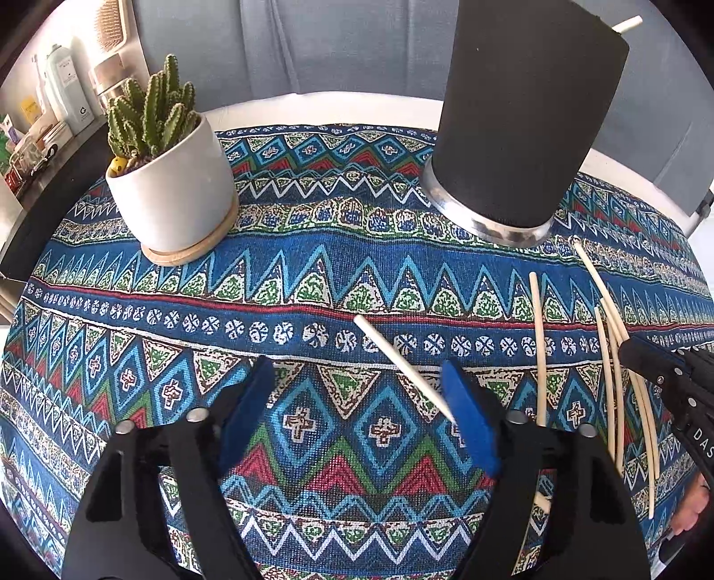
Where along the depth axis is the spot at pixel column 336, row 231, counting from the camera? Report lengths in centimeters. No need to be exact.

Estimated at 16 centimeters.

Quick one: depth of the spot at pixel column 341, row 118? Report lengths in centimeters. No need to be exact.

Estimated at 31 centimeters.

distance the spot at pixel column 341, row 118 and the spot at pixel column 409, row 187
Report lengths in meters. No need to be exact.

It's about 0.19 meters.

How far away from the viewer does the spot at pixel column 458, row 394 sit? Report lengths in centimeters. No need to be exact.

9 centimeters or so.

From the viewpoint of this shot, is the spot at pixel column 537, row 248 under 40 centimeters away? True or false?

true

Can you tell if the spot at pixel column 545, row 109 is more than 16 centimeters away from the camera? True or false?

false

